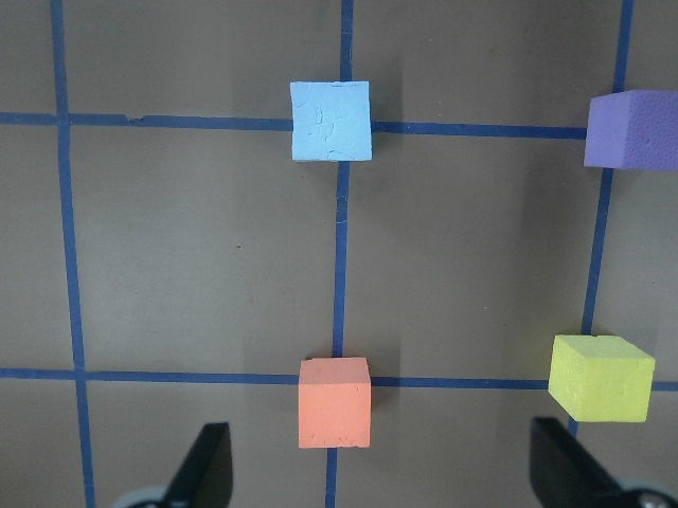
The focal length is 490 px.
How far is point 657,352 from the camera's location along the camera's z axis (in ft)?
1.56

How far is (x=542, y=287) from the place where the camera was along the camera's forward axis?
0.46 metres

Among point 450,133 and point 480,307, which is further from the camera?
point 480,307

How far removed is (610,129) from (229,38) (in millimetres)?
321

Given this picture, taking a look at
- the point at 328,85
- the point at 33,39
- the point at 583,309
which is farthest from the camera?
the point at 583,309

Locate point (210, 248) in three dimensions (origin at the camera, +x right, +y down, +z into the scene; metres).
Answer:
(-0.119, -0.005, 0.449)

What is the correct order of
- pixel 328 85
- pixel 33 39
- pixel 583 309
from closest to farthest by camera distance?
pixel 328 85
pixel 33 39
pixel 583 309

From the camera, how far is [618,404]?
0.42 m

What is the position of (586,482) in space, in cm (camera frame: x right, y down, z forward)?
(5.6, 5.2, 11.1)

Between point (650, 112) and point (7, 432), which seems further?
point (7, 432)

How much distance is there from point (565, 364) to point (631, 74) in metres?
0.26

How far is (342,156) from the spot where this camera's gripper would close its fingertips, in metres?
0.25

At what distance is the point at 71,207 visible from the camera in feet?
1.44

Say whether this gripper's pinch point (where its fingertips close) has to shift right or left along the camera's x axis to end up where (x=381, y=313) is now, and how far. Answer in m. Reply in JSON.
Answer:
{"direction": "right", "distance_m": 0.026}

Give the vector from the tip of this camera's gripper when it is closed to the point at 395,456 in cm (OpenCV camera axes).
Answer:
(4.3, 14.5, 33.1)

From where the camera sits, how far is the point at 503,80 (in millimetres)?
424

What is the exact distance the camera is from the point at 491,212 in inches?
17.55

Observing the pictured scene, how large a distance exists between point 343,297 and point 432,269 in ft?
0.28

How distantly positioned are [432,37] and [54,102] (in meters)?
0.33

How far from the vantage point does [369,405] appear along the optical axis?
41.3cm

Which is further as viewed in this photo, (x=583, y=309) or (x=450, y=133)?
(x=583, y=309)

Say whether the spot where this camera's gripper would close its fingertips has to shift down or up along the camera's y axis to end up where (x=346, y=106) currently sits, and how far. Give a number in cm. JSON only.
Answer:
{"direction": "up", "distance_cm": 16.9}

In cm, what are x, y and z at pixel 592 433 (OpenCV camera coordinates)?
(25.1, 17.9, 49.0)

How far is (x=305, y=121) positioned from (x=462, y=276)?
20.4cm

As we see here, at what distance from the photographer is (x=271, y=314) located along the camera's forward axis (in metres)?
0.46

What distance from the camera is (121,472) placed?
49.1 cm

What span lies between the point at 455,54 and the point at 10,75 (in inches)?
14.95
